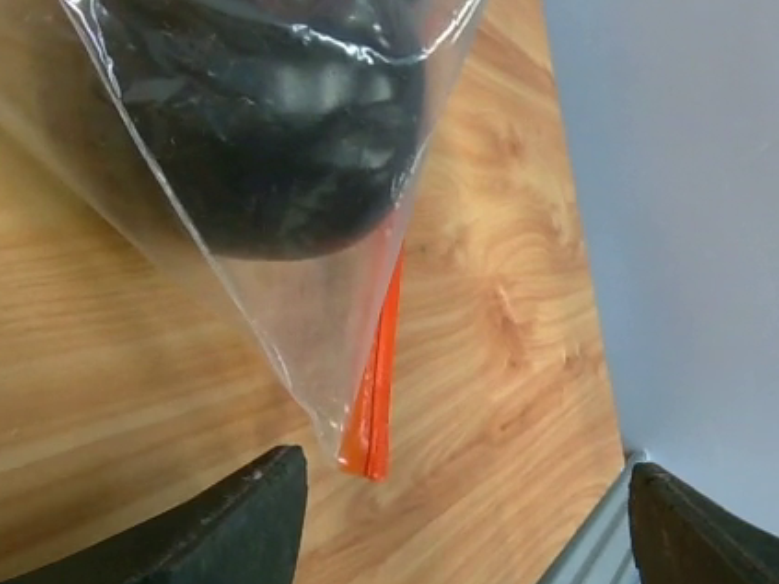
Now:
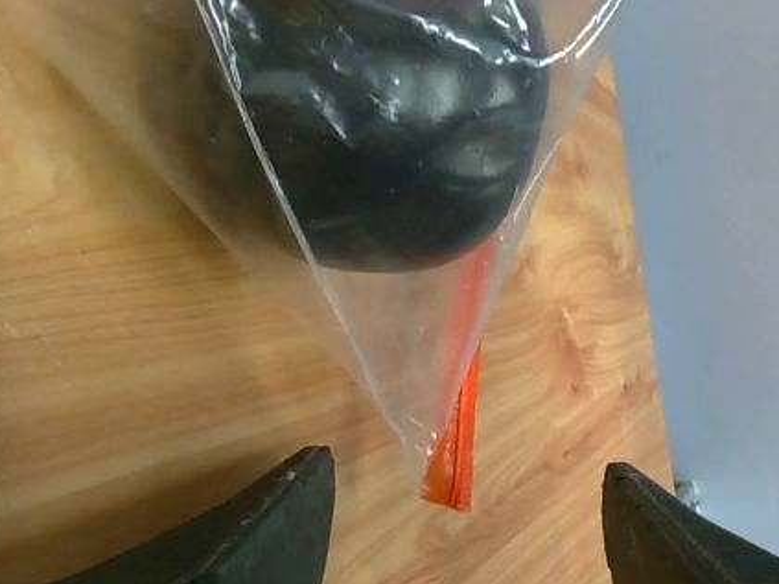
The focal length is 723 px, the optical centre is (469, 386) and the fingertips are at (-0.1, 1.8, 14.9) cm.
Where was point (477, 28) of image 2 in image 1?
[345, 31]
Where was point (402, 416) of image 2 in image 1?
[316, 395]
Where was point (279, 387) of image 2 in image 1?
[193, 372]
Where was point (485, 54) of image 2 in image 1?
[353, 55]
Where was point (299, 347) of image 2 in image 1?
[211, 334]
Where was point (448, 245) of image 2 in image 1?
[341, 233]
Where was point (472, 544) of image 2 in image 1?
[406, 514]
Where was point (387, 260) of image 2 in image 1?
[283, 249]
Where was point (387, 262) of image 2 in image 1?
[283, 251]
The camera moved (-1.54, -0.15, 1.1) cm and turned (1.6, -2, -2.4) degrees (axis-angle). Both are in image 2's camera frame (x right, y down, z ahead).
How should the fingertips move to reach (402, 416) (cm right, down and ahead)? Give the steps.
In image 1: (316, 395)
Lens distortion: small
With the camera's turn undone = (316, 395) rotated by (-1.6, 2, 2.4) degrees = (341, 409)
Disparity in x = 341 - 402 = -61 px
Pixels from centre = 341 - 469 = -128 px
Depth = (focal length * move right - pixels from centre * move ahead) / disparity = (723 * (-1.54) - (-128) * 1.1) / (-61) = (-1113.42 - (-140.8)) / (-61) = -972.62 / (-61) = 15.9 cm
Right of the camera = (x - centre x) * depth / focal length = (402 - 469) * 15.9 / 723 = -1.5 cm
Down from the camera = (y - centre y) * depth / focal length = (416 - 386) * 15.9 / 723 = 0.7 cm
Offset = (right, down, depth) - fingertips = (-1.5, 0.7, 15.9) - (-0.1, 1.8, 14.9) = (-1.4, -1.1, 1.0) cm
Between the fingers? maybe
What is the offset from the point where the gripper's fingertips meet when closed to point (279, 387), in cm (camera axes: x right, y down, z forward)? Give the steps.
In image 1: (193, 372)
Lens distortion: small
With the camera's turn undone = (193, 372) rotated by (-1.6, 2, 2.4) degrees = (222, 381)
Disparity in x = 222 - 279 = -57 px
Pixels from centre = 222 - 469 = -247 px
Depth = (focal length * move right - pixels from centre * move ahead) / disparity = (723 * (-1.54) - (-247) * 1.1) / (-57) = (-1113.42 - (-271.7)) / (-57) = -841.72 / (-57) = 14.8 cm
Right of the camera = (x - centre x) * depth / focal length = (279 - 469) * 14.8 / 723 = -3.9 cm
Down from the camera = (y - centre y) * depth / focal length = (387 - 386) * 14.8 / 723 = 0.0 cm
Offset = (right, down, depth) - fingertips = (-3.9, 0.0, 14.8) - (-0.1, 1.8, 14.9) = (-3.8, -1.8, -0.1) cm
Between the fingers? maybe
